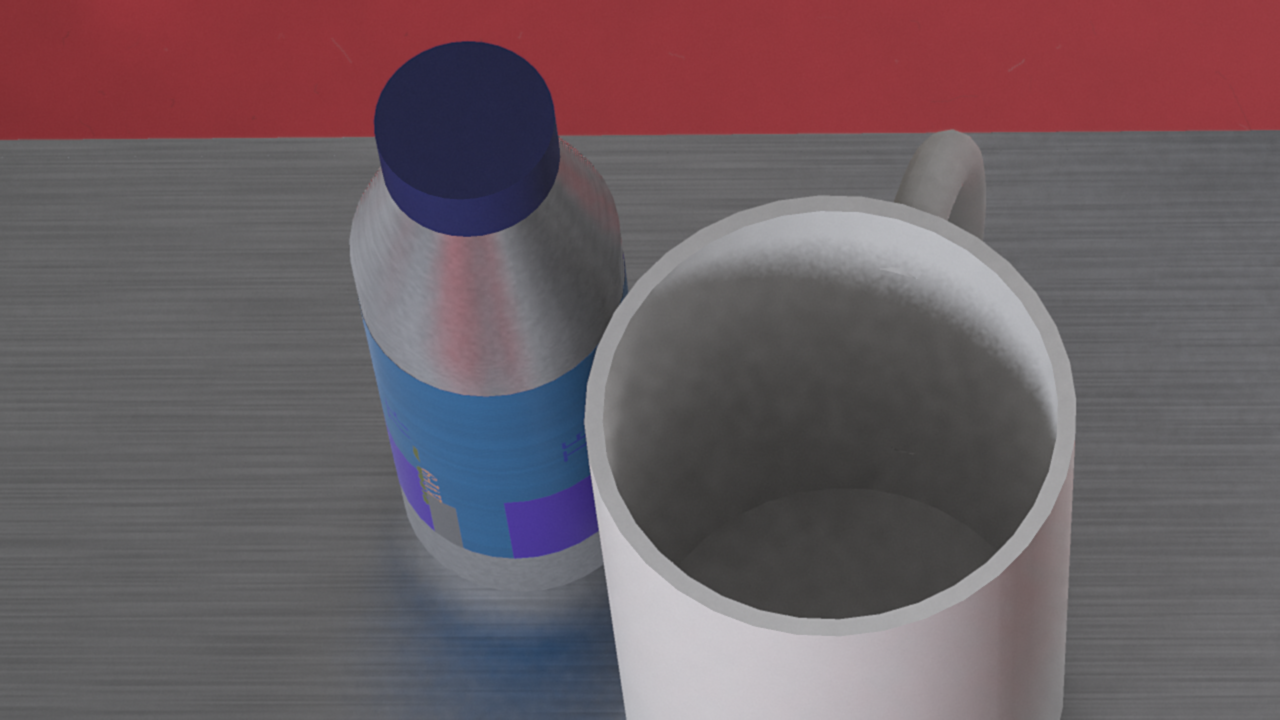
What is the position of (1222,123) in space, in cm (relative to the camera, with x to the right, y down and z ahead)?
(14.1, -5.7, 125.9)

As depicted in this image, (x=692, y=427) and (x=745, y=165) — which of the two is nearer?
(x=692, y=427)

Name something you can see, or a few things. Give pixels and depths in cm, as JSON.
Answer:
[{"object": "bottle", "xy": [487, 313], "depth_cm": 87.8}]

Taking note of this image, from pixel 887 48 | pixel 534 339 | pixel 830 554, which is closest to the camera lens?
pixel 534 339

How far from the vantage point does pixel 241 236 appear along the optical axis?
1008 millimetres

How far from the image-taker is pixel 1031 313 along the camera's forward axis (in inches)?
34.05

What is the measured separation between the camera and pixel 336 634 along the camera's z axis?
0.969 metres

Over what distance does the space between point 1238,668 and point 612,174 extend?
0.157m

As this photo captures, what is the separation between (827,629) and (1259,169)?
20.1 centimetres

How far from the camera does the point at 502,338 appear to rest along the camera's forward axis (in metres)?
0.882

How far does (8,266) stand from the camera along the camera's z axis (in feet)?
3.306

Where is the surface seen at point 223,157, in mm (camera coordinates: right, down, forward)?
(-81, -39, 1016)

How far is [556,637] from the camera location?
966mm

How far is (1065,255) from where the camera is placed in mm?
996

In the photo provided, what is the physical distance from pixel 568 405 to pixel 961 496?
88 millimetres

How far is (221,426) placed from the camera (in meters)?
0.990

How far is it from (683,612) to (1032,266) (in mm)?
169
